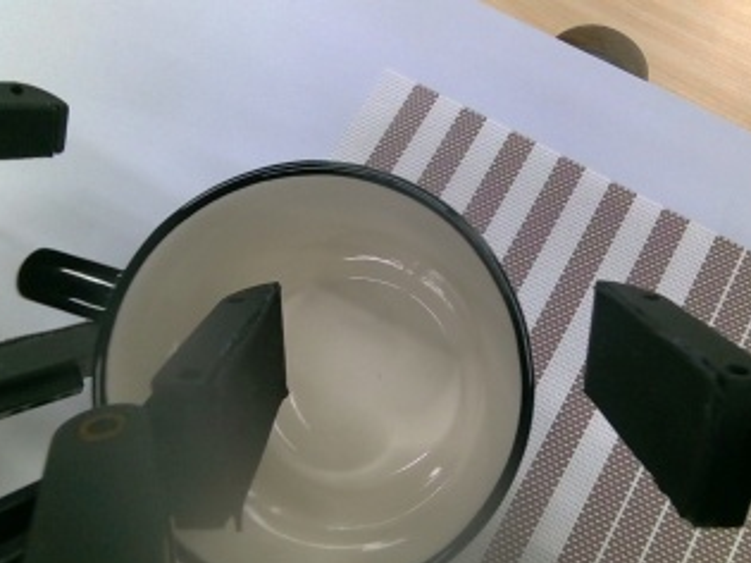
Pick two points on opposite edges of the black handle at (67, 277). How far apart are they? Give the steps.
Actual size ≈ 1.3 cm
Endpoints: (58, 306), (75, 256)
Size in pixels = √((75 - 58)² + (306 - 256)²) = 53 px
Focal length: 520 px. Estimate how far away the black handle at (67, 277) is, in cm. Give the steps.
Distance from the camera = focal length · actual size / size in pixels = 520 · 1.3 / 53 = 12.8 cm
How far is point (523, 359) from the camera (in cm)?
10.2
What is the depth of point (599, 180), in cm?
21.1
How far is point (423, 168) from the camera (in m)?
0.21
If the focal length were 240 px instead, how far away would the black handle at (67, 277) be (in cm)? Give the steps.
Distance from the camera = focal length · actual size / size in pixels = 240 · 1.3 / 53 = 5.9 cm
